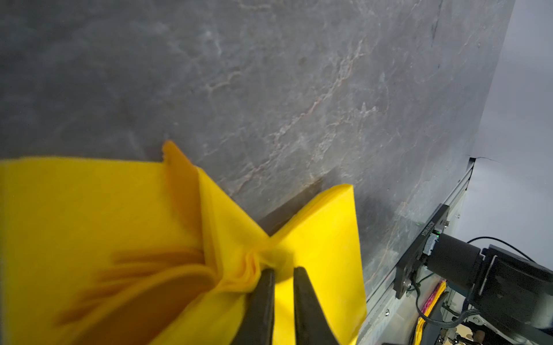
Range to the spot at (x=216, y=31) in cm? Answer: Approximately 6.1cm
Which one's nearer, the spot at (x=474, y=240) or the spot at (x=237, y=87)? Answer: The spot at (x=237, y=87)
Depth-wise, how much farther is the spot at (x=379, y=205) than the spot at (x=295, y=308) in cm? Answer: Approximately 10.6cm
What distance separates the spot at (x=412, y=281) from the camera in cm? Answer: Approximately 29.9cm
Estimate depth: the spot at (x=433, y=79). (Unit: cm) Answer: Approximately 18.1cm
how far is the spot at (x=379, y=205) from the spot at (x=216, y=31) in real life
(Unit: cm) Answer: Approximately 17.4cm
